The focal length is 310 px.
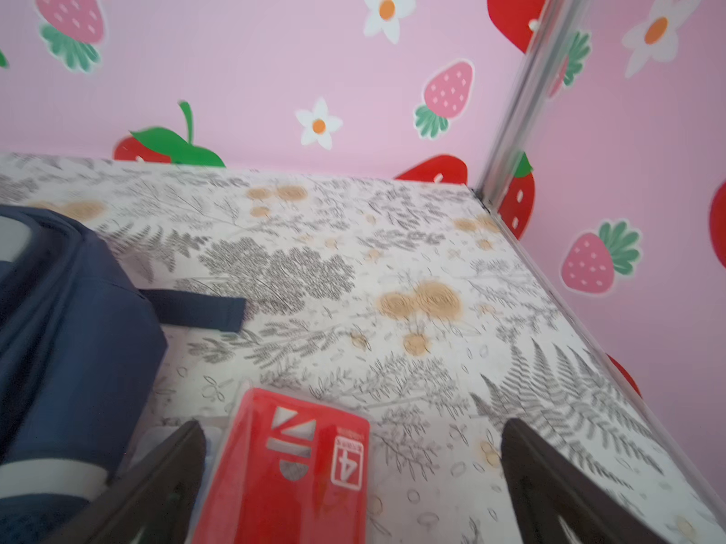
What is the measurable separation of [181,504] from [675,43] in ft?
1.524

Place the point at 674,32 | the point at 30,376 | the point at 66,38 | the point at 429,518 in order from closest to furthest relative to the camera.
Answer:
1. the point at 30,376
2. the point at 429,518
3. the point at 674,32
4. the point at 66,38

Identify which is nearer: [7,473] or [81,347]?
[7,473]

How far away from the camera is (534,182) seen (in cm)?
44.8

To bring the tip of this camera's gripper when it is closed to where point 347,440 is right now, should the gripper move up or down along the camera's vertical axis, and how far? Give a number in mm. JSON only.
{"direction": "down", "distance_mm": 41}

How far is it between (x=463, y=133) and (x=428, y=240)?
21.4cm

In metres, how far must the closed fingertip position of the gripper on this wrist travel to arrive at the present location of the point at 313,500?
0.082

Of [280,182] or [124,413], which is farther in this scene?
[280,182]

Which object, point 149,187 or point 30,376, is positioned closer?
point 30,376

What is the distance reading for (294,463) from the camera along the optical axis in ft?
0.518

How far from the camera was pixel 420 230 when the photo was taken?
1.199 feet

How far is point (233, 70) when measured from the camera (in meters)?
0.379

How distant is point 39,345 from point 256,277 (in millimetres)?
147

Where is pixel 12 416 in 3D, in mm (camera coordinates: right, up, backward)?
(-144, -56, -121)

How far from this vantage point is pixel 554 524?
0.080 m

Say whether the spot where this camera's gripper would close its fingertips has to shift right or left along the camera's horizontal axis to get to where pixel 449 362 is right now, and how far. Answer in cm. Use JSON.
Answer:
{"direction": "right", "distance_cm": 7.0}

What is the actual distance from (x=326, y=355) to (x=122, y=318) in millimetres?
125

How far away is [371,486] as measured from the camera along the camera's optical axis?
0.558 feet

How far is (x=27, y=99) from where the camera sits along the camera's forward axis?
1.183 ft

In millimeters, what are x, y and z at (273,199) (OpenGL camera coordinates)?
(-110, 83, -368)

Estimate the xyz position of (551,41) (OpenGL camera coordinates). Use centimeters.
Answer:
(24.1, 27.8, -39.3)

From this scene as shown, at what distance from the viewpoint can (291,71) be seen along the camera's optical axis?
389 mm

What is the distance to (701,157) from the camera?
263mm

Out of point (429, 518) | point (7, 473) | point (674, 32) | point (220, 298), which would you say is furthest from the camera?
point (674, 32)

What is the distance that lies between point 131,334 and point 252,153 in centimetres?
34.8

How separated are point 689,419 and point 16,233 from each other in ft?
1.631

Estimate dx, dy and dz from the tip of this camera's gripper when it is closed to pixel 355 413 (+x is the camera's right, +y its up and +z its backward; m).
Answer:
(-0.001, -0.036, -0.102)
